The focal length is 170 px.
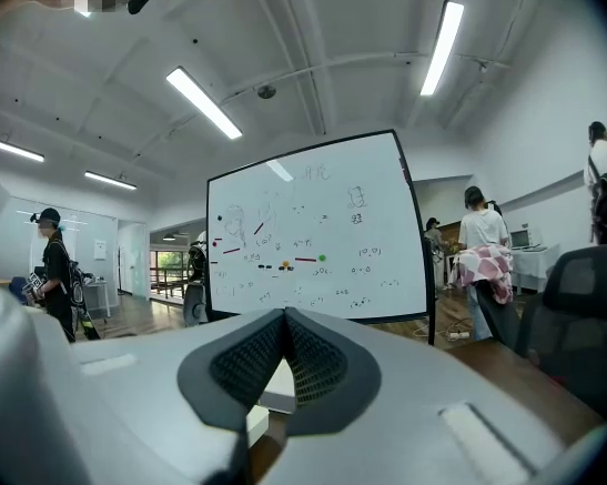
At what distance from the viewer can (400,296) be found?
0.699 metres

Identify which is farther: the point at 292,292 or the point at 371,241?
the point at 292,292

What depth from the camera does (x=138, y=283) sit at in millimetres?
3534

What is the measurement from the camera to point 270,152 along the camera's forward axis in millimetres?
3134

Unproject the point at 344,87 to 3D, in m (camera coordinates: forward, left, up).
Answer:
(2.003, -0.714, 2.420)

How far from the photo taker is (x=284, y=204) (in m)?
0.871

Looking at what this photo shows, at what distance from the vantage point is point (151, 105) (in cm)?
164.0

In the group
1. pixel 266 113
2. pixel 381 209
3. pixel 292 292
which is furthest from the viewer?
pixel 266 113

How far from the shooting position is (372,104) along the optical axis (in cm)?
237.1

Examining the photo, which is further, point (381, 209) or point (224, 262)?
point (224, 262)

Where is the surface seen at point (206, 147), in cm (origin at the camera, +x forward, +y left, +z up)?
(312.9, 221.0, 220.1)

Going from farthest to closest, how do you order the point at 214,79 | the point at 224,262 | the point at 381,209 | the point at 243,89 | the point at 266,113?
1. the point at 266,113
2. the point at 243,89
3. the point at 214,79
4. the point at 224,262
5. the point at 381,209

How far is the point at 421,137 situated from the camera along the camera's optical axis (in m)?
2.570

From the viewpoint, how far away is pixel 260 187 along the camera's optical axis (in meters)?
0.919

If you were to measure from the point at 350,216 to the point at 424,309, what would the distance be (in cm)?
54.9

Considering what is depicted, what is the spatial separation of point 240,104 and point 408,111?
298.8 cm

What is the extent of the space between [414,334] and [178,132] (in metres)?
5.259

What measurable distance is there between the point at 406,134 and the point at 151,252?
292.52 inches

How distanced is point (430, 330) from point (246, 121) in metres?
3.724

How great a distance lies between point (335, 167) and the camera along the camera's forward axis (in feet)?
2.643

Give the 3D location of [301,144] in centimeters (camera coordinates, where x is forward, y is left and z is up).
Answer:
(301.8, 1.5, 194.2)

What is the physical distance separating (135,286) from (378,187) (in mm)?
6174

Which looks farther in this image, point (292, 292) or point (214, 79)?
point (214, 79)
